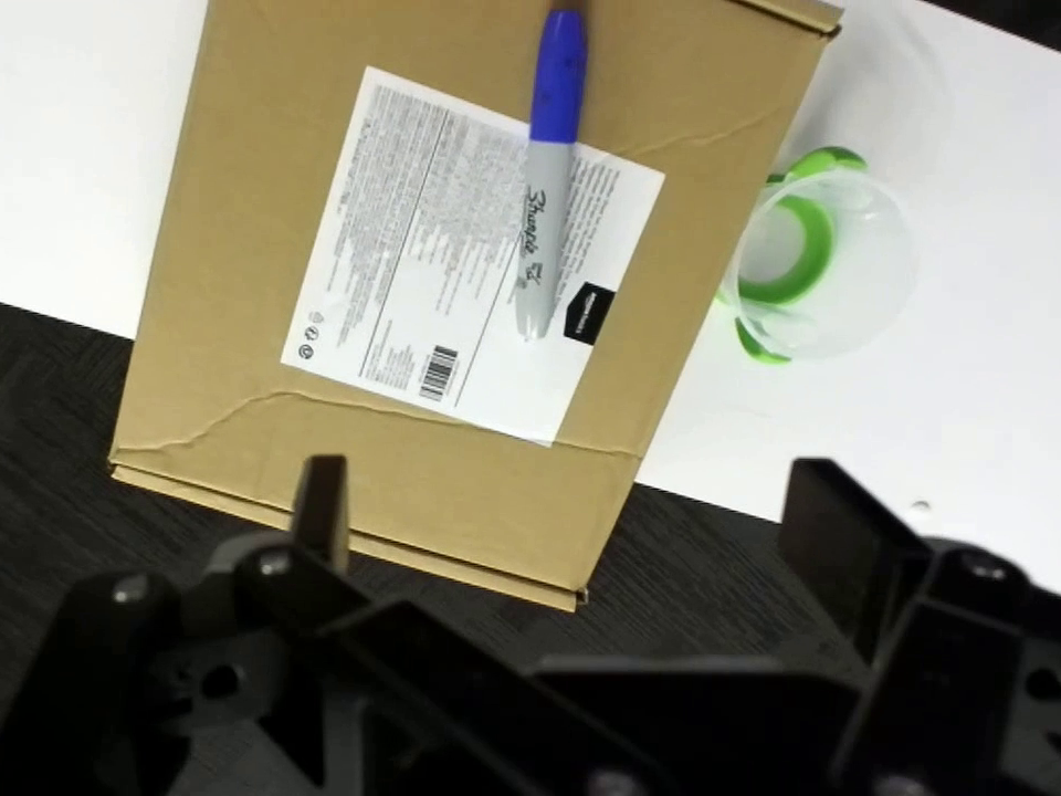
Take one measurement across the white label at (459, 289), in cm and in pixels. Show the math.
Actual size ≈ 13.7 cm
Edge pixels: (421, 406), (516, 120)
Apparent size = sqrt((516 - 421)^2 + (406 - 120)^2) = 301 px
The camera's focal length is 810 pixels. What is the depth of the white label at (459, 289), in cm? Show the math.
Depth = focal length * actual size / apparent size = 810 * 13.7 / 301 = 36.9 cm
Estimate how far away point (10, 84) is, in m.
0.42
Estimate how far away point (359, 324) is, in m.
0.38
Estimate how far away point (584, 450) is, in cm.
40.2
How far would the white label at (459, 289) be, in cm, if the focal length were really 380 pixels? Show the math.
Depth = focal length * actual size / apparent size = 380 * 13.7 / 301 = 17.3 cm
